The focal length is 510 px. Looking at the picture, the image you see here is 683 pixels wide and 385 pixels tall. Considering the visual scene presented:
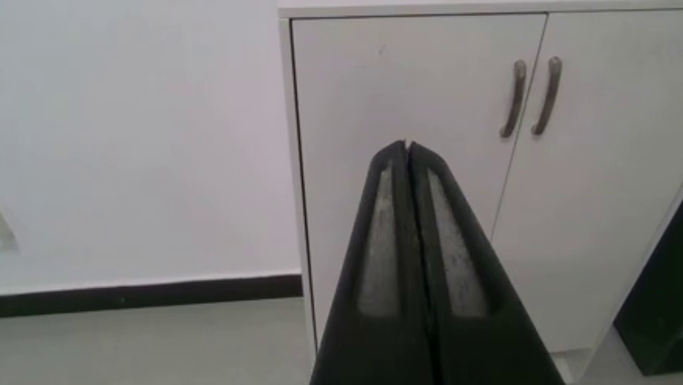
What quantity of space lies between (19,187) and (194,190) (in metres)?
0.283

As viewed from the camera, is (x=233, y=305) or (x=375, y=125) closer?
(x=375, y=125)

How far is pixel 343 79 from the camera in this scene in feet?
1.544

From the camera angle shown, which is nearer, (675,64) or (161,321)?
(675,64)

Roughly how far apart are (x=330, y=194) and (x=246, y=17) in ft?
1.004

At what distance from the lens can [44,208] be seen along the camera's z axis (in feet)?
2.971

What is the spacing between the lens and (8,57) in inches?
28.52

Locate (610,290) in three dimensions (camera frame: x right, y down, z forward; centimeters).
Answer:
(40.7, 14.8, 75.4)

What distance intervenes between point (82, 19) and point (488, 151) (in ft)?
1.849

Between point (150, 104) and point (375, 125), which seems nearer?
point (375, 125)

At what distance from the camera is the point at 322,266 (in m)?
0.644

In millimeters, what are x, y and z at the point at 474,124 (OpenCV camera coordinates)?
(139, -71, 528)

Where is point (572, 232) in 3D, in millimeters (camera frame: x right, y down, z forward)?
(306, 53, 661)

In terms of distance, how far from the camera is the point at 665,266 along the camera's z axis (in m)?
0.857

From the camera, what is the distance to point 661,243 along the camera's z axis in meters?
0.859

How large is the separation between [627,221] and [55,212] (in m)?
0.915

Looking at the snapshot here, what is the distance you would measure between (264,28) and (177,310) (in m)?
0.644

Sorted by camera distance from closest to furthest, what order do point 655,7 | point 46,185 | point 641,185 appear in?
point 655,7 → point 641,185 → point 46,185

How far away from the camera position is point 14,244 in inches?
37.81

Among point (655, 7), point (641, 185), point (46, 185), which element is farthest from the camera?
point (46, 185)

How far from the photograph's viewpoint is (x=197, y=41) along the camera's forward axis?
0.725m

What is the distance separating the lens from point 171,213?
36.83 inches

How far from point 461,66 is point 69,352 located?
953 mm
